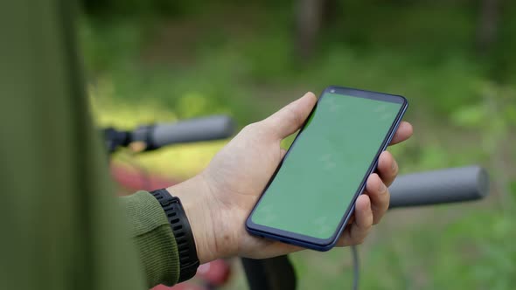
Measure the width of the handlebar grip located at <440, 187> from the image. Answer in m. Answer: 0.029m, roughly.
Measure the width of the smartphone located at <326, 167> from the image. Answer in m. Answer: 0.074m, roughly.
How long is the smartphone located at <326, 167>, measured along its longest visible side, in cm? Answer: I'd guess 15.9cm.
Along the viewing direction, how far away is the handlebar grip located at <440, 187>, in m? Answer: The camera is 0.915m from the handlebar grip located at <440, 187>.
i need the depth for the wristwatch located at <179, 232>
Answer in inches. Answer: I'd estimate 37.6in.
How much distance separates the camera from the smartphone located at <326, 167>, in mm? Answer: Looks like 938mm.
